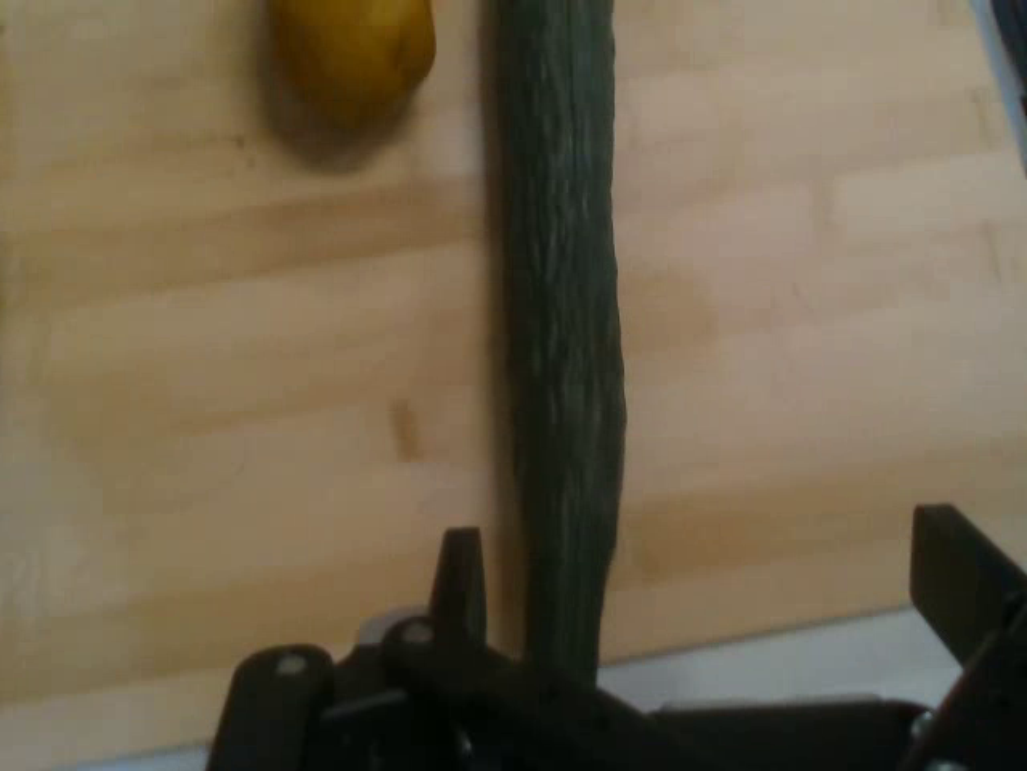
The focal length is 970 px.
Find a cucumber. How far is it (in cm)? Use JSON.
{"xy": [554, 47], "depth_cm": 30.0}
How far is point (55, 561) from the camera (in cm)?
29.7
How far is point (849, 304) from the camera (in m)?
0.318
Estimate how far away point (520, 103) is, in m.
0.301
